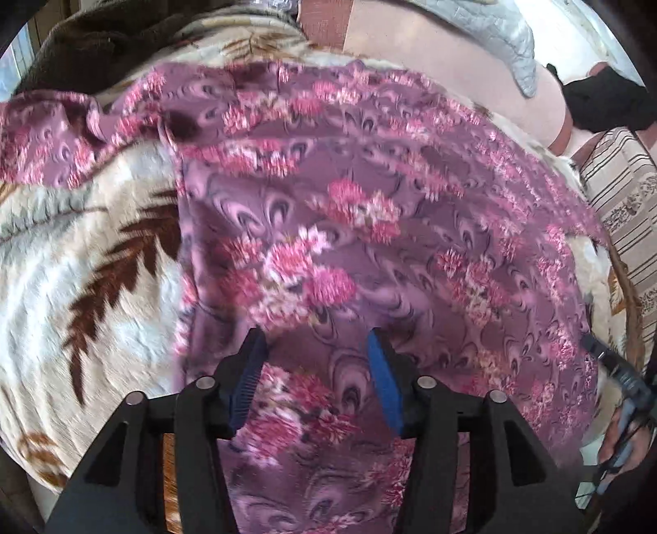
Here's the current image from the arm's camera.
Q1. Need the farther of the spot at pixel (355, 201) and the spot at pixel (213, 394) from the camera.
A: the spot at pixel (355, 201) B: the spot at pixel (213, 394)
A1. A

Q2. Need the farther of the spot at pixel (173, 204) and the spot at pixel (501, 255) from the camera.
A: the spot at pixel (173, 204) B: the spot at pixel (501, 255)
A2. B

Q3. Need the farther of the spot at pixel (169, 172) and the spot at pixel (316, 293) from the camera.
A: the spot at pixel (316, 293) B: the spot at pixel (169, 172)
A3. B

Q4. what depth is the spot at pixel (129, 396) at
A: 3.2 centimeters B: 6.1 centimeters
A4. B

